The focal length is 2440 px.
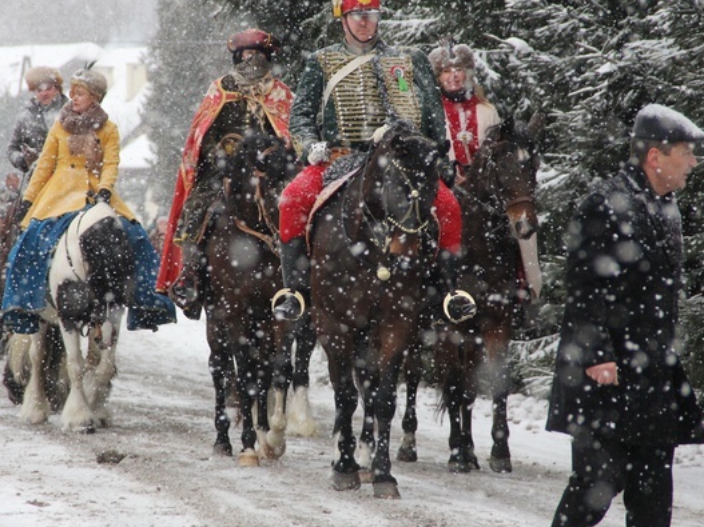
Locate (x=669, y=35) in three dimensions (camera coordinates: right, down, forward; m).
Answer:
(2.50, -1.80, 19.21)

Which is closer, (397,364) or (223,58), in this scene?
(397,364)

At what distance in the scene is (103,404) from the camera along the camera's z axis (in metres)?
20.2

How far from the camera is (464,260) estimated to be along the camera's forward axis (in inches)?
677

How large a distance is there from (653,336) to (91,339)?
1084 centimetres

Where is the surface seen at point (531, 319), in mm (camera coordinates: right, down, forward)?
(1301, 408, 17756)

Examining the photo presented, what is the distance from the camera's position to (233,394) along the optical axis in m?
21.7

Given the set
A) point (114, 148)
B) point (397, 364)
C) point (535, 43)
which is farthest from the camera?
point (535, 43)

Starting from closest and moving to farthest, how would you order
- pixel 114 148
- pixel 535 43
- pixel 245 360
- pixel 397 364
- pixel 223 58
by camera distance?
pixel 397 364, pixel 245 360, pixel 114 148, pixel 535 43, pixel 223 58

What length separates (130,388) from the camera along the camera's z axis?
26.4m

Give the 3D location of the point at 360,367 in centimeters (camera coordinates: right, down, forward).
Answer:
(5, 63, 1485)

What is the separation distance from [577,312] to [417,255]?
440cm

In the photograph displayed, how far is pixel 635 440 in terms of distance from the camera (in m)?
9.60

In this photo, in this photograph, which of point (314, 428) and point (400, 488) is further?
point (314, 428)

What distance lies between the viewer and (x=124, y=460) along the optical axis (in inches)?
646

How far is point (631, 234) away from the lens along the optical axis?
971cm

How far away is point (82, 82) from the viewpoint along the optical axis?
19.8 meters

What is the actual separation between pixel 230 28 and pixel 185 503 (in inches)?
2249

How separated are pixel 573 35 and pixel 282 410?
24.4ft

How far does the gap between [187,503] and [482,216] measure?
435cm

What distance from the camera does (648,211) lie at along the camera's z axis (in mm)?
9833

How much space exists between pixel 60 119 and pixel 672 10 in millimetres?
5037
